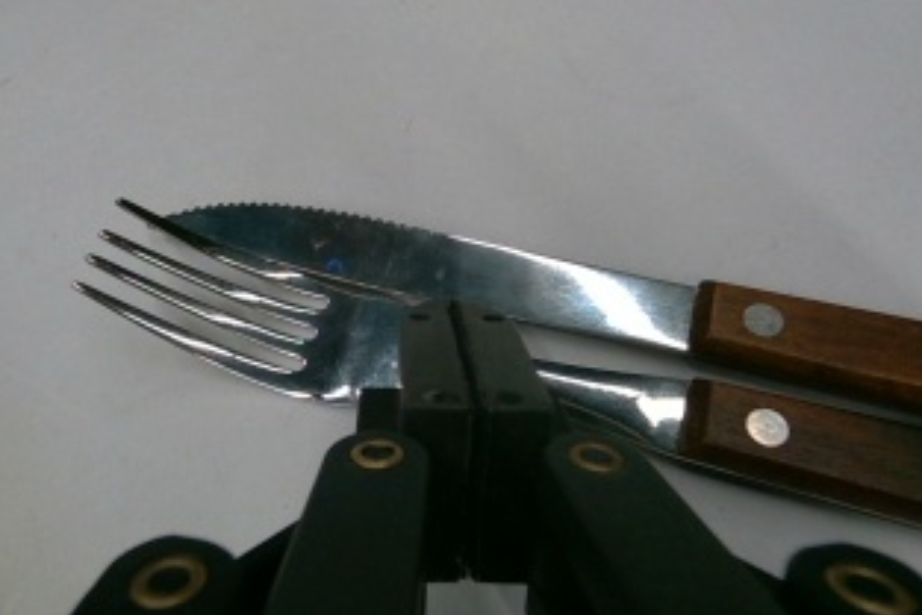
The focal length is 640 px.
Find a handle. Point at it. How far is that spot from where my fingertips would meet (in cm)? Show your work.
Where the fingertips would meet: pixel (436, 340), depth ~ 11.2 cm
Handle: pixel (920, 475), depth ~ 8.7 cm
Ahead = object depth - fingertip depth = 8.7 - 11.2 = -2.5 cm
Right of the fingertips ~ 6.5 cm
Down from the fingertips ~ 1.7 cm
Total distance = sqrt(ahead**2 + right**2 + down**2) = sqrt((-2.5)**2 + 6.5**2 + 1.7**2) = 7.2 cm
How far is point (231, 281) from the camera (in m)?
0.126
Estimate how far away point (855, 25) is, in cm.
13.6
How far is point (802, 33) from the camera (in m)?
0.137
